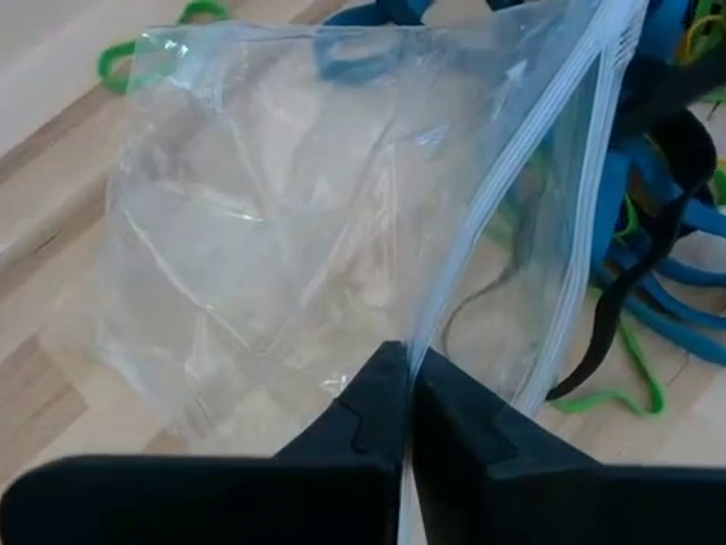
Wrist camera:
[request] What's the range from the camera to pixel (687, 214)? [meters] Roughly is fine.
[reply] 0.20
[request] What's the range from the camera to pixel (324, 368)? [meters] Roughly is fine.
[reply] 0.21
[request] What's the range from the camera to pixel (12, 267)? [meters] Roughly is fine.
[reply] 0.23
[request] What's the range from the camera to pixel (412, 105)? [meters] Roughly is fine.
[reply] 0.24
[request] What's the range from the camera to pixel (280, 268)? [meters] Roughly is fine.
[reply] 0.22
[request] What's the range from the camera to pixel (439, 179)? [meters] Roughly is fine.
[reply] 0.23
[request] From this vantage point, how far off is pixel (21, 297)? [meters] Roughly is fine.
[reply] 0.22
